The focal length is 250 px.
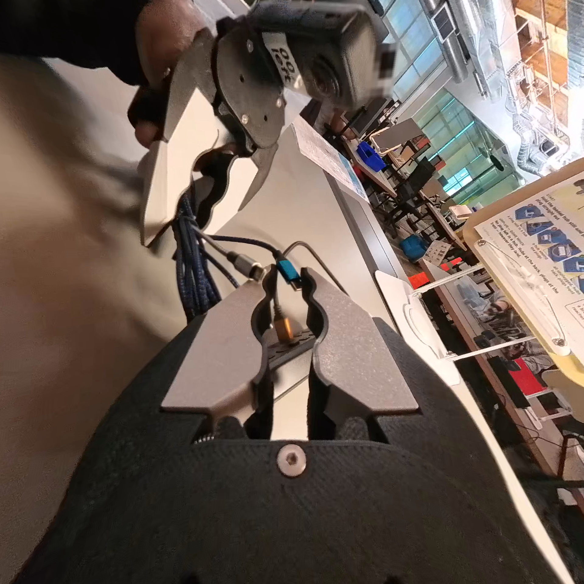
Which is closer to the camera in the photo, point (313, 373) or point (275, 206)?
point (313, 373)

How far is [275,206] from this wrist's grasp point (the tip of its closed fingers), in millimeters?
240

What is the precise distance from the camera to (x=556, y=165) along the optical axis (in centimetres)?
482.8

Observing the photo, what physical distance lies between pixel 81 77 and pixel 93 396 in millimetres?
311

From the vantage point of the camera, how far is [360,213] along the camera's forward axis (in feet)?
2.051

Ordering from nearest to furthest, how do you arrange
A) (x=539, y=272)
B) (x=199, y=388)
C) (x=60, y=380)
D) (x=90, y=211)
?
(x=199, y=388) → (x=60, y=380) → (x=90, y=211) → (x=539, y=272)

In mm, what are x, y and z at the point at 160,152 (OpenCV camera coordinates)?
(-79, -84, 147)

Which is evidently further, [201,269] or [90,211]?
[90,211]

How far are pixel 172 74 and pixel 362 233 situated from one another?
0.474 metres

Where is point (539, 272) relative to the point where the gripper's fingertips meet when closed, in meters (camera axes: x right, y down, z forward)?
(0.395, -0.017, 0.236)

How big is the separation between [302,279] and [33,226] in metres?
0.171

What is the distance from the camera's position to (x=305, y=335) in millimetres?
201

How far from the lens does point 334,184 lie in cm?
61.1

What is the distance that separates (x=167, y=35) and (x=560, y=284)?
55.8cm

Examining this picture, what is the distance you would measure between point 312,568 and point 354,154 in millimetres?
2558

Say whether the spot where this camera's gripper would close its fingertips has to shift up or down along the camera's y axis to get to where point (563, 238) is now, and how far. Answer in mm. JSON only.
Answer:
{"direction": "up", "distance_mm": 71}

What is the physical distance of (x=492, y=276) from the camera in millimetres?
428

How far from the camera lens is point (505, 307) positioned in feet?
6.144

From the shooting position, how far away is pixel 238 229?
280mm

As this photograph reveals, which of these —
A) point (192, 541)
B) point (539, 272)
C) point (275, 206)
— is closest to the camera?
point (192, 541)

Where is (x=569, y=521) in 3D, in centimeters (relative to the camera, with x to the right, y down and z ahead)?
(121.1, 100.0, 106.9)

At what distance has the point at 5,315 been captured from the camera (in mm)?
124

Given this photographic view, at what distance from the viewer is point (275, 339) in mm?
225

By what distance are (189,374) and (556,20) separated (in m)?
6.219

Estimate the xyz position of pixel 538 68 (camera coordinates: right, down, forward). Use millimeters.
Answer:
(4191, -3798, 4160)

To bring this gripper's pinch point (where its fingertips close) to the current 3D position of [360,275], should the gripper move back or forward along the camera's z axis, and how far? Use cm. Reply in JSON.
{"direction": "forward", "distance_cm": 27.7}

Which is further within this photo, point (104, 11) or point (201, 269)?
point (104, 11)
